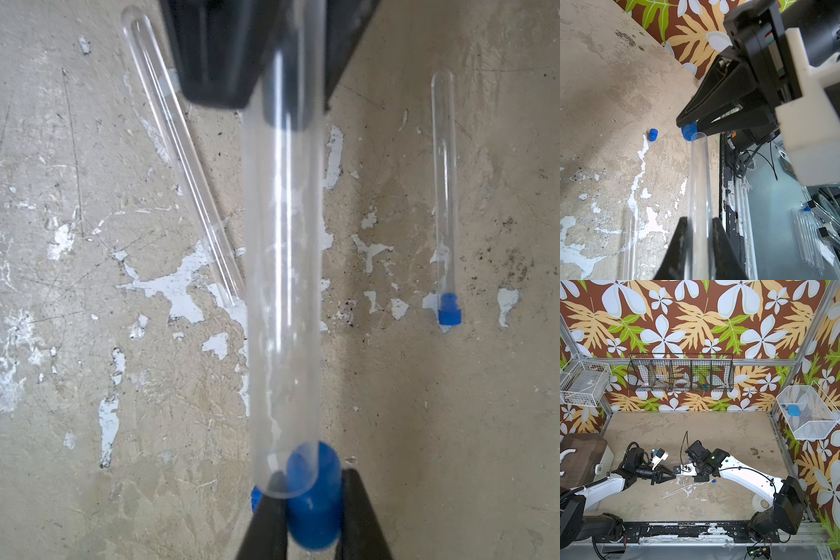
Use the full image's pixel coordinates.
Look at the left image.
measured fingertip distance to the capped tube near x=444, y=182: 8 inches
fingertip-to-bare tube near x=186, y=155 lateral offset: 3 inches left
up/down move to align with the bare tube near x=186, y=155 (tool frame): 3 inches up
